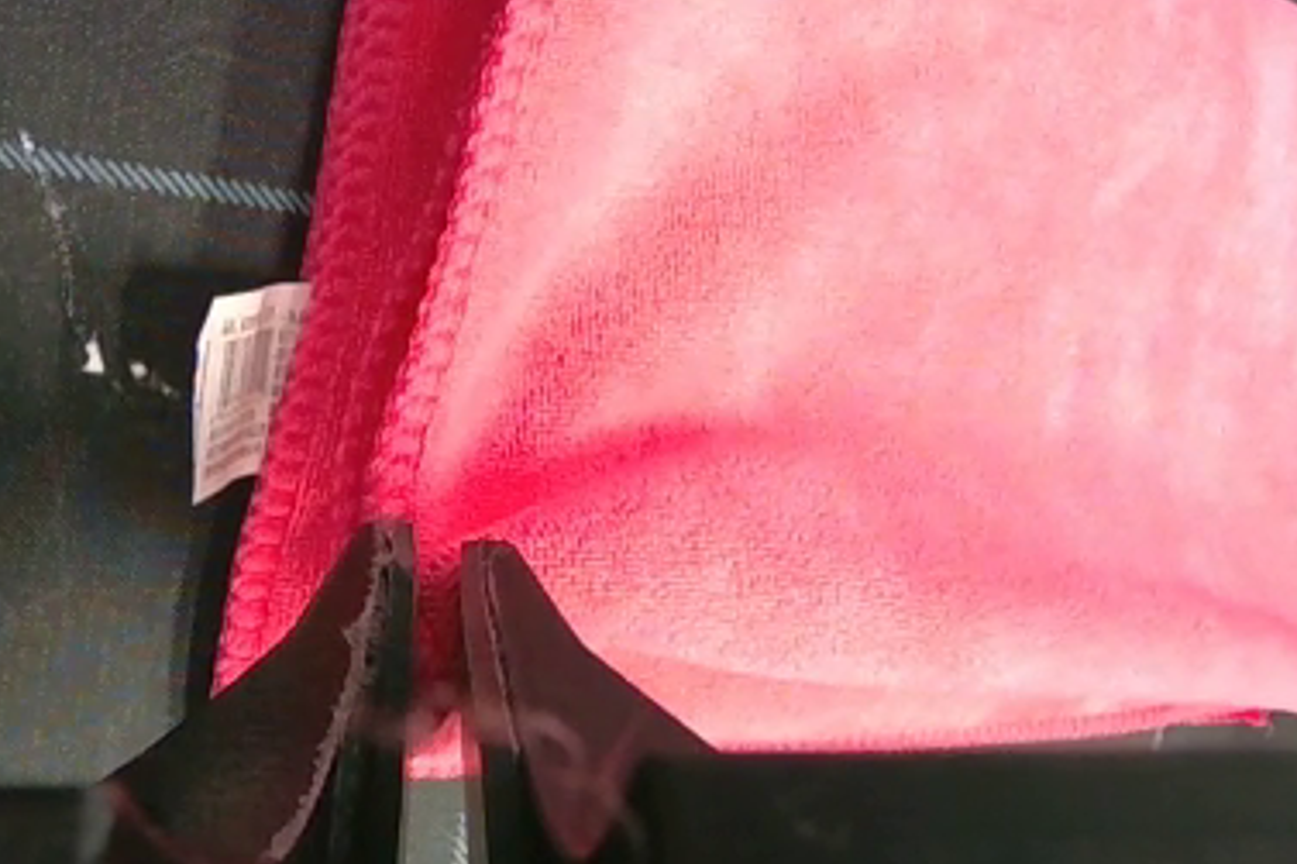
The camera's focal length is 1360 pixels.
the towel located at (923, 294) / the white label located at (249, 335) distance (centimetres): 11.7
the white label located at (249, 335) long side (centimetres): 2.6
